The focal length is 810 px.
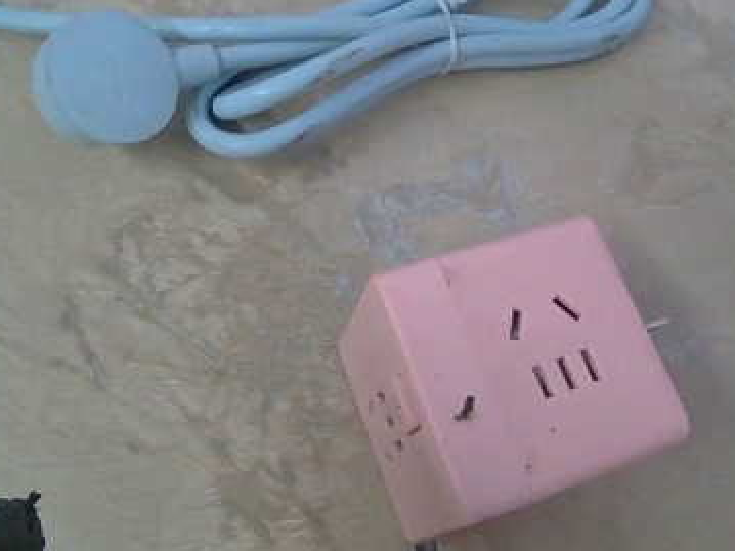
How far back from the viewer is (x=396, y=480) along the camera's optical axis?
0.685ft

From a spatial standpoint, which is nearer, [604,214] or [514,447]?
[514,447]

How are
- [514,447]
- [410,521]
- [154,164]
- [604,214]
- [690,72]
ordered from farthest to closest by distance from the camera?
[690,72] > [604,214] > [154,164] > [410,521] > [514,447]

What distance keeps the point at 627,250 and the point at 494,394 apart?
113 millimetres

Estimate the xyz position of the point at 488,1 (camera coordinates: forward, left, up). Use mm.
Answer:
(294, -45, 101)

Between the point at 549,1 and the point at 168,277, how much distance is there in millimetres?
176

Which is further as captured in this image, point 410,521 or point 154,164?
point 154,164

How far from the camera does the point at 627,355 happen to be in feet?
0.603

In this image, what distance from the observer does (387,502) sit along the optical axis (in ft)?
0.722

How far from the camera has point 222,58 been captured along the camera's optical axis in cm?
23.5

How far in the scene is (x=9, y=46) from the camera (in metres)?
0.253

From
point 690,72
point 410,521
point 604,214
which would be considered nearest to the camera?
point 410,521

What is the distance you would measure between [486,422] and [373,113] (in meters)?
0.130

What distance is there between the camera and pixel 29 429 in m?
0.212

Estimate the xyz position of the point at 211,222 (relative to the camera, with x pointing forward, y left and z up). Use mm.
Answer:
(242, 46, 16)

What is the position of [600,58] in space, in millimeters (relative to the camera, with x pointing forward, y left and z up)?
(294, -87, 81)

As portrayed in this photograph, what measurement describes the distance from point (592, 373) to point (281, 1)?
0.172 meters

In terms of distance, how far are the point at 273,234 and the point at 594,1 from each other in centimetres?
15.5

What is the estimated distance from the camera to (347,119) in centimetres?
25.5

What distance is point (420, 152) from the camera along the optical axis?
264mm

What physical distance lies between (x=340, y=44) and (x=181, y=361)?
10.8 cm

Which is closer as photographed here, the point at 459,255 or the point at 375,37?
the point at 459,255

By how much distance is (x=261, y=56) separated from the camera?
241mm
